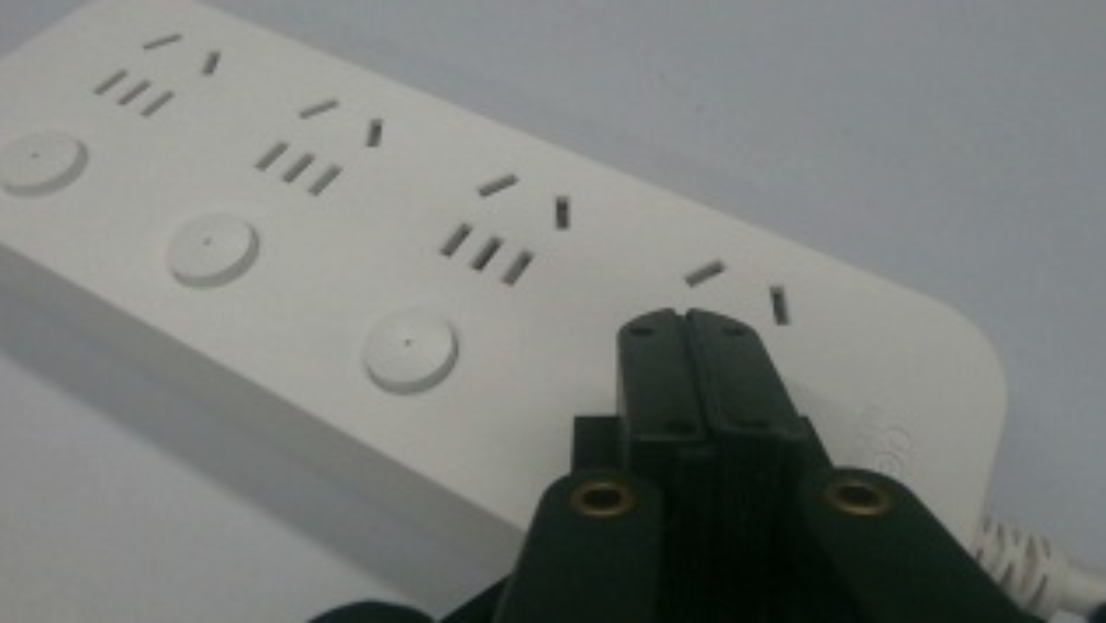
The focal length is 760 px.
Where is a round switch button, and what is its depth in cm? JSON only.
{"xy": [215, 246], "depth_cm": 13.2}
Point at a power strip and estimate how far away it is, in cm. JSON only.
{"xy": [348, 253], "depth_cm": 13.4}
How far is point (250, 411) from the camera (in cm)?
13.5
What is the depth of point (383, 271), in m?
0.13
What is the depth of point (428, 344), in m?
0.12
